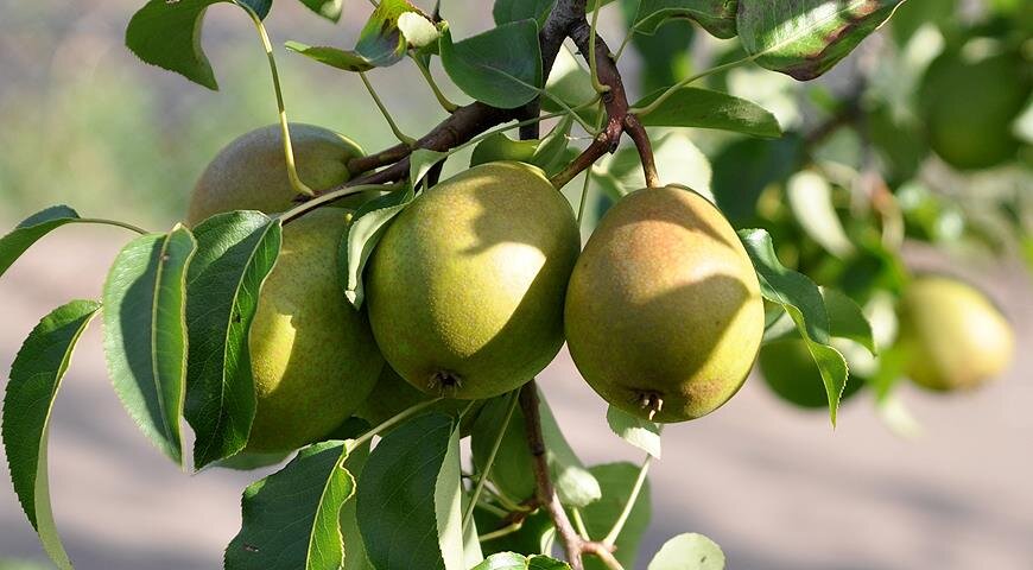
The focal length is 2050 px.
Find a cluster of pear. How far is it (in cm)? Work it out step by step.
Position in the image: (483, 296)
Endpoints: (189, 220), (759, 310)
Size in pixels = √((759 - 189)² + (310 - 220)²) = 577 px
Physical size ≈ 18.2 cm
Depth = focal length · physical size / size in pixels = 2050 · 18.2 / 577 = 64.7 cm
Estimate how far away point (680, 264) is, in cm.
62.8
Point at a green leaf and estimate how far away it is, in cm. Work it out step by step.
Position in the image: (226, 328)
Endpoints: (207, 463), (238, 211)
Size in pixels = √((238 - 207)² + (463 - 211)²) = 254 px
Physical size ≈ 7.8 cm
Depth = focal length · physical size / size in pixels = 2050 · 7.8 / 254 = 63.0 cm
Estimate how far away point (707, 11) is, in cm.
69.7
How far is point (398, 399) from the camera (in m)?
0.718
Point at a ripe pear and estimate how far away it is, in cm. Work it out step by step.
Position in the image: (309, 341)
Endpoints: (299, 445), (318, 210)
Size in pixels = √((318 - 299)² + (445 - 210)²) = 236 px
Physical size ≈ 7.7 cm
Depth = focal length · physical size / size in pixels = 2050 · 7.7 / 236 = 66.9 cm
